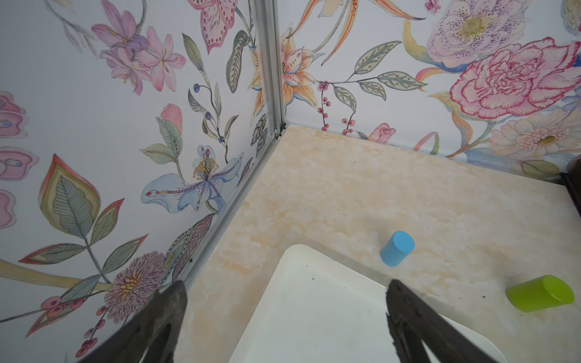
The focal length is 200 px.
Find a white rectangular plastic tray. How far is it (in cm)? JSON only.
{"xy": [317, 319], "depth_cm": 28.0}
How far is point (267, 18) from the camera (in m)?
0.400
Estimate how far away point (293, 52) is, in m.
0.458
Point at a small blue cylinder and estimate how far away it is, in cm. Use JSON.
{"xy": [400, 245], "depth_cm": 28.4}
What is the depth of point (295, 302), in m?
0.294
